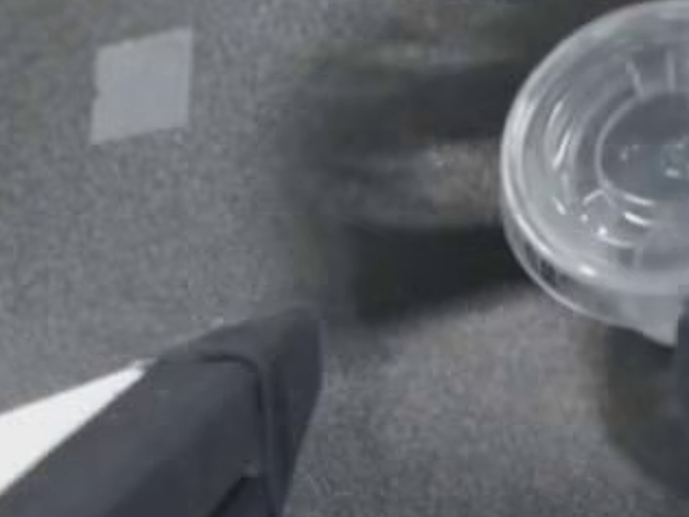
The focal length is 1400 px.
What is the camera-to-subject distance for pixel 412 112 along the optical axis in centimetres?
22.9

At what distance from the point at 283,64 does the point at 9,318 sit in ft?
0.205

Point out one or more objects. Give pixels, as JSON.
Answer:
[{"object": "cup", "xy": [683, 156]}]

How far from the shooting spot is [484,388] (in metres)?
0.200

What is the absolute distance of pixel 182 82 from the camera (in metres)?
0.248

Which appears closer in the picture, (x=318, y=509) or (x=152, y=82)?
(x=318, y=509)

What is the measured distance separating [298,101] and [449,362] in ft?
0.192

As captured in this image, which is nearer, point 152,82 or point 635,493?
point 635,493

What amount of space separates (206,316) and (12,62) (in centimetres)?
7.4

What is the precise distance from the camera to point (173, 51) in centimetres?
25.3

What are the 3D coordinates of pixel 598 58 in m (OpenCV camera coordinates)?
(0.035, -0.028, 0.194)

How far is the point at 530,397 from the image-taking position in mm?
197

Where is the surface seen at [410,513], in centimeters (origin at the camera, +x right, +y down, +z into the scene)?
(0.9, 3.6, 19.3)

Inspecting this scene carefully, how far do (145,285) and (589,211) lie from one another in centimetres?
7.8

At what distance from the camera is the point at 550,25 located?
0.751ft

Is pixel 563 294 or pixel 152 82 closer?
pixel 563 294

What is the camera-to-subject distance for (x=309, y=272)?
0.220m

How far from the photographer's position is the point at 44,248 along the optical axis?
0.785 ft
